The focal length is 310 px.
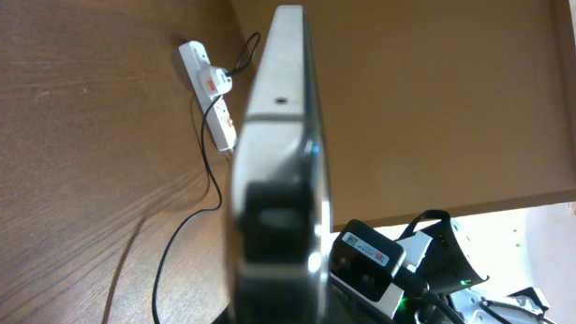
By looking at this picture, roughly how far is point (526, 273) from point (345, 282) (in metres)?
2.162

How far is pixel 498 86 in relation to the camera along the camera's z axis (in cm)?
71.8

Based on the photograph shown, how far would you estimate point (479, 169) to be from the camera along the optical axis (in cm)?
75.6

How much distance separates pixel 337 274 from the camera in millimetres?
221

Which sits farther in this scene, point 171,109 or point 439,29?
point 439,29

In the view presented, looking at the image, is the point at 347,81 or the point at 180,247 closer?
the point at 180,247

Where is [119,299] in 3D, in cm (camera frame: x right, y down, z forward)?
(-17.4, 14.1, 31.3)

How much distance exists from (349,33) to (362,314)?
28.96 inches

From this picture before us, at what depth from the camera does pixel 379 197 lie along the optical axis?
0.830 meters

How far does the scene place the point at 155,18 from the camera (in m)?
0.500

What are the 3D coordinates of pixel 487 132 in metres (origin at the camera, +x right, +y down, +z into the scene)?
(0.493, -0.073, 0.738)

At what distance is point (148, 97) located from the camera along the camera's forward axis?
0.437 m

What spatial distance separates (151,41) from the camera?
47.6 cm

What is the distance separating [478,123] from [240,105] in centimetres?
58.9

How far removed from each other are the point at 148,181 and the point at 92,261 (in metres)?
0.122

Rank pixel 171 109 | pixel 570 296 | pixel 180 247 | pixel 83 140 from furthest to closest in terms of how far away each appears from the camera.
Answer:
pixel 570 296 → pixel 171 109 → pixel 180 247 → pixel 83 140

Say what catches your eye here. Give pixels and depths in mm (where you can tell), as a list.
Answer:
- phone (277,133)
- socket (226,133): 580 mm
- black cable (207,168)

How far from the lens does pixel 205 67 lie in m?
0.567
